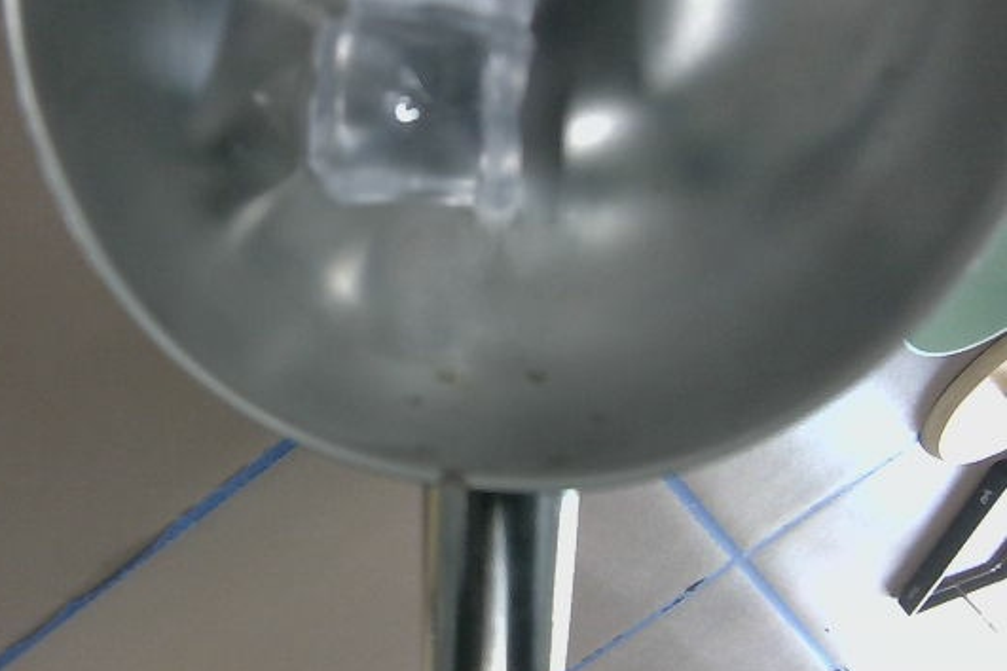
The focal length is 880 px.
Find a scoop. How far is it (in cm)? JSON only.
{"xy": [545, 260], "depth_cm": 16.1}
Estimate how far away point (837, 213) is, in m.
0.149
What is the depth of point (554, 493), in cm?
10.4
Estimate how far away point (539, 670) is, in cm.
10.3
